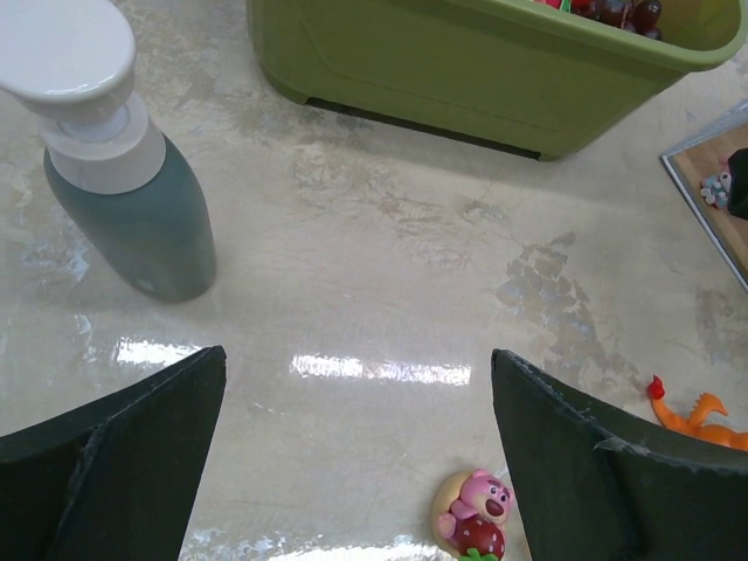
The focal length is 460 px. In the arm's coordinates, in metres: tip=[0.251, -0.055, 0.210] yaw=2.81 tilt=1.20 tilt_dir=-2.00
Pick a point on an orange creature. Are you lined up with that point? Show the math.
Orange creature: pixel (720, 433)
Where the gripper would land if lowered vertically: (299, 407)
Gap right in the picture: about 0.334 m
Gap up in the picture: about -0.017 m
Picture right, in the arm's axes = (cos(yaw), sin(yaw)) = (cos(2.81), sin(2.81)) = (-0.946, 0.326)
Picture up, in the arm's axes = (-sin(yaw), cos(yaw)) = (-0.326, -0.946)
Move = gap right * picture right + gap up * picture up = 0.334 * (-0.946, 0.326) + (-0.017) * (-0.326, -0.946) = (-0.310, 0.125) m
Target = tip + move = (0.251, -0.055) + (-0.310, 0.125) = (-0.059, 0.070) m
Length of the move = sqrt((-0.310)^2 + 0.125^2) = 0.334 m
Lined up (within 0.02 m)? 0.334 >= 0.02, so no
